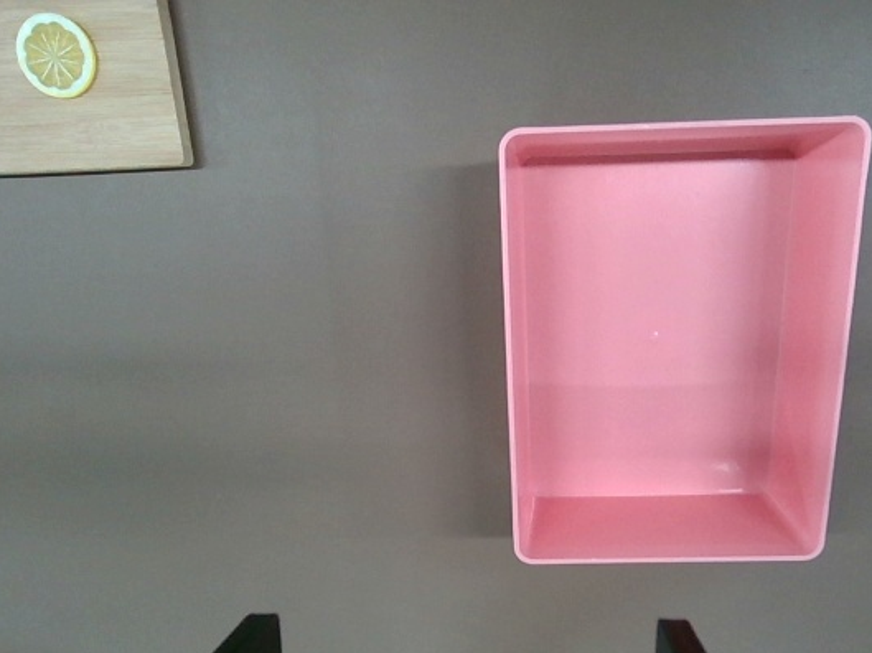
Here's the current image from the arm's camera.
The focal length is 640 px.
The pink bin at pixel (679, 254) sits 43.0cm from the gripper's fingertips.
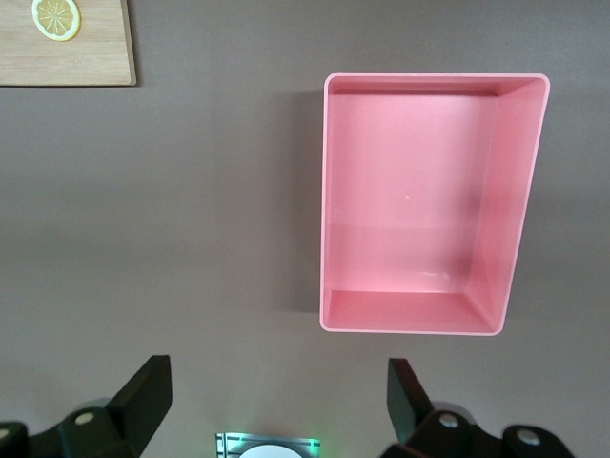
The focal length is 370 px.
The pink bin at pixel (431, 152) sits 42.7cm from the gripper's fingertips.
